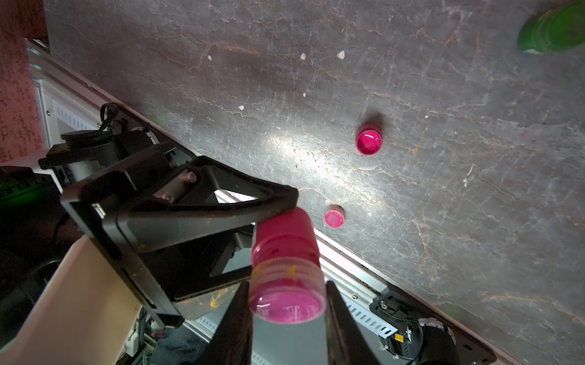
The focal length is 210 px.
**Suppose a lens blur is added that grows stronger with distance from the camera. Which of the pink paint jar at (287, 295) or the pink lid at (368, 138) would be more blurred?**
the pink lid

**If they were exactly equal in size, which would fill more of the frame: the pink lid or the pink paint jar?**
the pink paint jar

